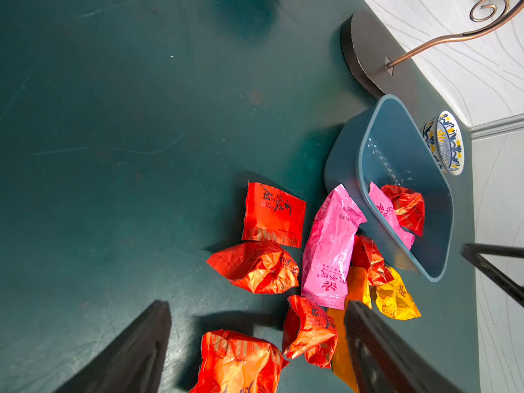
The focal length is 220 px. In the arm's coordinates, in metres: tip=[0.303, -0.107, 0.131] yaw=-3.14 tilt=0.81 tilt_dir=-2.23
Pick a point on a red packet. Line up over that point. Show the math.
Red packet: pixel (276, 210)
Spot straight below the gripper: (186, 269)
Offset right in the picture ≈ 0.085 m
Offset up in the picture ≈ 0.052 m
Picture right, in the arm's axes = (cos(yaw), sin(yaw)) = (cos(-3.14), sin(-3.14)) = (-1.000, -0.002)
Picture up, in the arm's axes = (-sin(yaw), cos(yaw)) = (0.002, -1.000)
Move = offset right × picture right + offset up × picture up = 0.085 × (-1.000, -0.002) + 0.052 × (0.002, -1.000) = (-0.085, -0.052) m
New position = tip + move = (0.303, -0.107) + (-0.085, -0.052) = (0.218, -0.159) m
Length of the move = √((-0.085)² + (-0.052)²) = 0.100 m
Lined up to begin with (within 0.02 m)? 0.100 ≥ 0.02, so no
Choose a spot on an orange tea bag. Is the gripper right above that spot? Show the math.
Orange tea bag: pixel (258, 266)
Spot straight below the gripper: (186, 269)
Offset right in the picture ≈ 0.047 m
Offset up in the picture ≈ 0.005 m
Picture right, in the arm's axes = (cos(yaw), sin(yaw)) = (cos(-3.14), sin(-3.14)) = (-1.000, -0.002)
Picture up, in the arm's axes = (-sin(yaw), cos(yaw)) = (0.002, -1.000)
Move = offset right × picture right + offset up × picture up = 0.047 × (-1.000, -0.002) + 0.005 × (0.002, -1.000) = (-0.047, -0.005) m
New position = tip + move = (0.303, -0.107) + (-0.047, -0.005) = (0.256, -0.112) m
Length of the move = √((-0.047)² + (-0.005)²) = 0.047 m
Lined up (within 0.02 m)? 0.047 ≥ 0.02, so no
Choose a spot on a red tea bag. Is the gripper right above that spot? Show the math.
Red tea bag: pixel (409, 205)
Spot straight below the gripper: (186, 269)
Offset right in the picture ≈ 0.311 m
Offset up in the picture ≈ 0.064 m
Picture right, in the arm's axes = (cos(yaw), sin(yaw)) = (cos(-3.14), sin(-3.14)) = (-1.000, -0.002)
Picture up, in the arm's axes = (-sin(yaw), cos(yaw)) = (0.002, -1.000)
Move = offset right × picture right + offset up × picture up = 0.311 × (-1.000, -0.002) + 0.064 × (0.002, -1.000) = (-0.311, -0.065) m
New position = tip + move = (0.303, -0.107) + (-0.311, -0.065) = (-0.008, -0.172) m
Length of the move = √((-0.311)² + (-0.065)²) = 0.318 m
Lined up (within 0.02 m)? 0.318 ≥ 0.02, so no
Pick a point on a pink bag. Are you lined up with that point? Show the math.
Pink bag: pixel (339, 217)
Spot straight below the gripper: (186, 269)
Offset right in the picture ≈ 0.147 m
Offset up in the picture ≈ 0.045 m
Picture right, in the arm's axes = (cos(yaw), sin(yaw)) = (cos(-3.14), sin(-3.14)) = (-1.000, -0.002)
Picture up, in the arm's axes = (-sin(yaw), cos(yaw)) = (0.002, -1.000)
Move = offset right × picture right + offset up × picture up = 0.147 × (-1.000, -0.002) + 0.045 × (0.002, -1.000) = (-0.147, -0.045) m
New position = tip + move = (0.303, -0.107) + (-0.147, -0.045) = (0.156, -0.152) m
Length of the move = √((-0.147)² + (-0.045)²) = 0.154 m
Lined up (within 0.02 m)? 0.154 ≥ 0.02, so no
